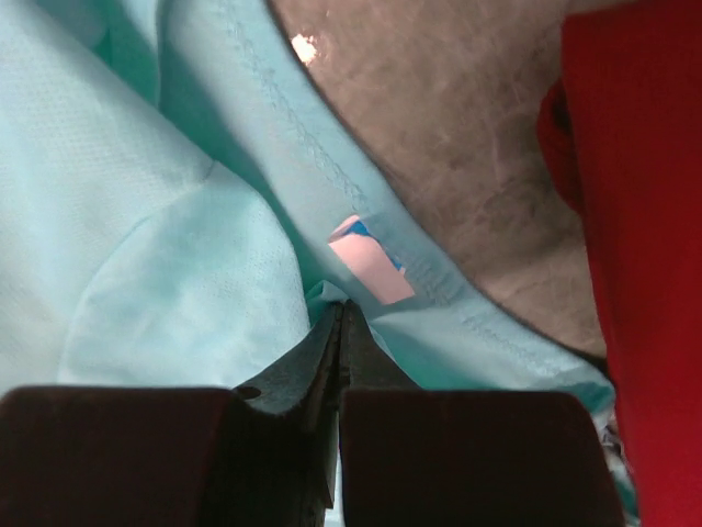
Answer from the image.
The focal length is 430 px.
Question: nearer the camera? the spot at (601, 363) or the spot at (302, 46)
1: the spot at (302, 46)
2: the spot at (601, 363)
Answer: 1

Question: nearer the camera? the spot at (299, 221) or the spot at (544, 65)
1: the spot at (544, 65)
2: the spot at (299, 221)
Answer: 1

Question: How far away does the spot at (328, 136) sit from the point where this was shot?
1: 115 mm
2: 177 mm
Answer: 1

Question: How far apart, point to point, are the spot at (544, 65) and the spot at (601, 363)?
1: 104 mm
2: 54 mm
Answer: 1

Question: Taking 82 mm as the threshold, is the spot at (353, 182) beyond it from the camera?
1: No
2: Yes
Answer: 2

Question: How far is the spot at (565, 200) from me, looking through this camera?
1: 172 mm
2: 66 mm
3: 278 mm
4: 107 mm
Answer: 4

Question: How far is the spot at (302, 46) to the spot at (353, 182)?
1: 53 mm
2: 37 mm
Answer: 2

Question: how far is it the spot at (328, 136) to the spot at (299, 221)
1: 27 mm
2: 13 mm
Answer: 1

